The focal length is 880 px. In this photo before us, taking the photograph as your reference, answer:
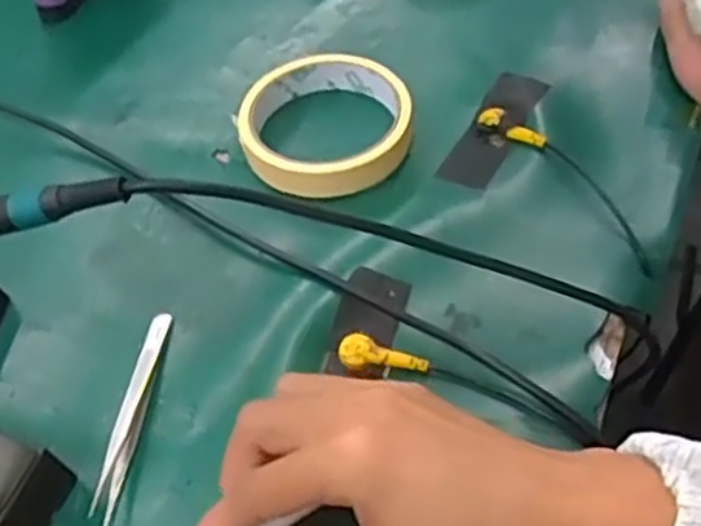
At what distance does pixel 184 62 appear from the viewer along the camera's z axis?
53.4 centimetres

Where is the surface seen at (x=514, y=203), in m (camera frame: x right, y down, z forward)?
(0.081, -0.029, 0.435)

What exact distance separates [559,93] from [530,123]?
1.19 inches

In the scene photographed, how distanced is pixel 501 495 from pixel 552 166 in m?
0.199

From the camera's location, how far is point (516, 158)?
45.7 centimetres

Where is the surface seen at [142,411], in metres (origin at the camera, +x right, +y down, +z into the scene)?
(-0.092, 0.066, 0.392)

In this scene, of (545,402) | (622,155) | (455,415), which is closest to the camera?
(455,415)

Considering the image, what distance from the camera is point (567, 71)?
19.78 inches

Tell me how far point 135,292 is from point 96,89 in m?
0.161

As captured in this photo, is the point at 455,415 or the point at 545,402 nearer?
the point at 455,415

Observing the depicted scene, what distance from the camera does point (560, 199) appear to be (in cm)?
42.9

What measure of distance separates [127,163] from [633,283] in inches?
10.63

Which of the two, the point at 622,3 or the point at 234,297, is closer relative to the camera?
the point at 234,297

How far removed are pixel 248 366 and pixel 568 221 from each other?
6.53 inches

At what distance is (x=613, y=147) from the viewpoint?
453 mm

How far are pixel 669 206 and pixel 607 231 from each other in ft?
0.123

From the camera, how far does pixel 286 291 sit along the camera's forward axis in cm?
42.0

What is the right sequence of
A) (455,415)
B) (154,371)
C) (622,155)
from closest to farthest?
1. (455,415)
2. (154,371)
3. (622,155)

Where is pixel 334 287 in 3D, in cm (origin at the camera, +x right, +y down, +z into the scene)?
(-0.7, 1.2, 41.5)

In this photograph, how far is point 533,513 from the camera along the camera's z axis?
301 millimetres

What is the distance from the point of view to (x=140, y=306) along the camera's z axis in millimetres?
438

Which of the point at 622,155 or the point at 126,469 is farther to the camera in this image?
the point at 622,155

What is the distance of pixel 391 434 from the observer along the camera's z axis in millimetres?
307
